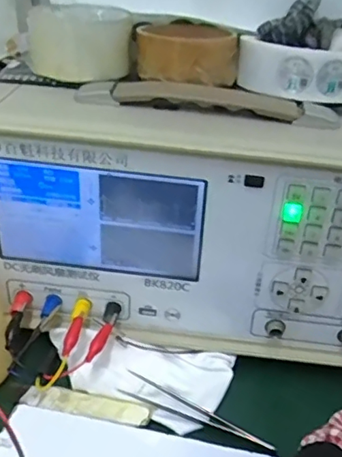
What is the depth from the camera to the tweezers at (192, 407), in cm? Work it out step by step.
Opposite edges: (127, 369), (275, 452)
True size across the view ≈ 12.7 cm
Size in the image = √((275 - 127)² + (452 - 369)²) = 170 px
Focal length ≈ 530 px
Distance from the camera = focal length × true size / size in the image = 530 × 12.7 / 170 = 39.6 cm
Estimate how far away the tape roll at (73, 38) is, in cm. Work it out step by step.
Opposite edges: (27, 40), (130, 40)
True size across the view ≈ 8.4 cm
Size in the image = 130 - 27 = 103 px
Distance from the camera = focal length × true size / size in the image = 530 × 8.4 / 103 = 43.2 cm
